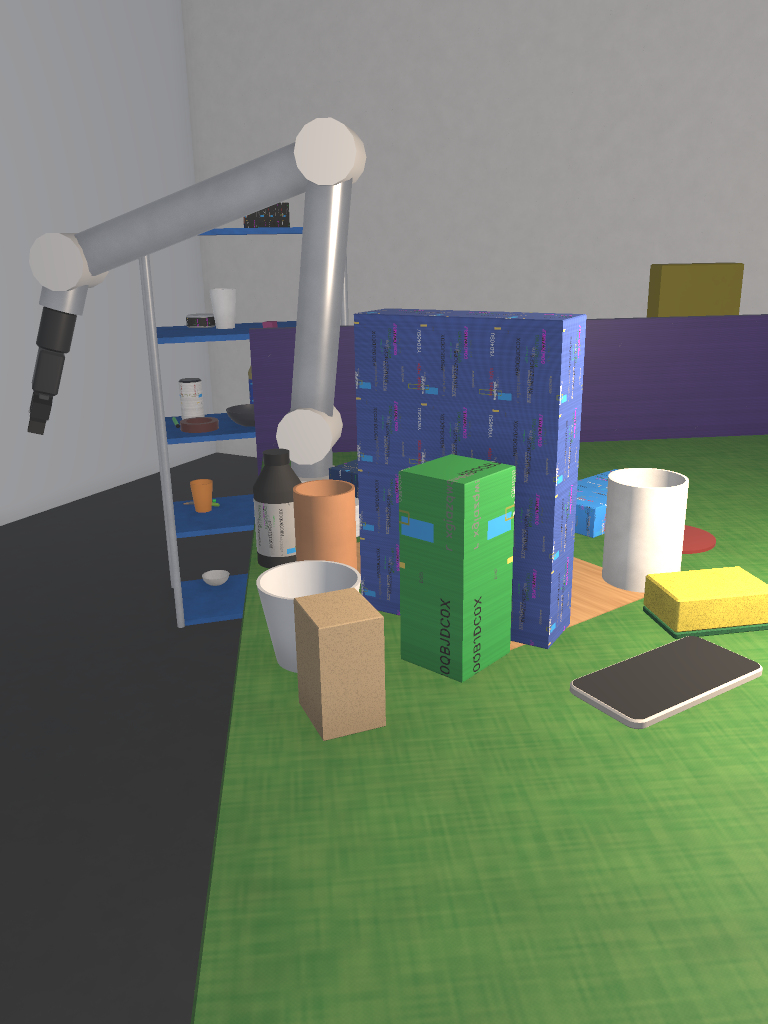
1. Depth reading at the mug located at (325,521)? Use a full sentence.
The z-distance from the camera to the mug located at (325,521) is 89 cm.
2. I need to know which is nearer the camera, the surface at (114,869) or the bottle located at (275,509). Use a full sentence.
Of the bottle located at (275,509) and the surface at (114,869), the one nearer the lens is the bottle located at (275,509).
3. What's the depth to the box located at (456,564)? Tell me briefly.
The box located at (456,564) sits 70 cm from the camera.
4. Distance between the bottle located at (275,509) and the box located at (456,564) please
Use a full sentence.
The distance from the bottle located at (275,509) to the box located at (456,564) is 32 cm.
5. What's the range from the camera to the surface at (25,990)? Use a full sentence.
Along the camera's viewing axis, the surface at (25,990) is 129 cm out.
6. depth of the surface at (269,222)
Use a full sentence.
In camera coordinates, the surface at (269,222) has a depth of 239 cm.
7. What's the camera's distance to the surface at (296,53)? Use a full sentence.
The surface at (296,53) appears at a camera distance of 368 cm.
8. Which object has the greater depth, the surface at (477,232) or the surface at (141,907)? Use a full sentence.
Between the surface at (141,907) and the surface at (477,232), the one that lies farther from the camera is the surface at (477,232).
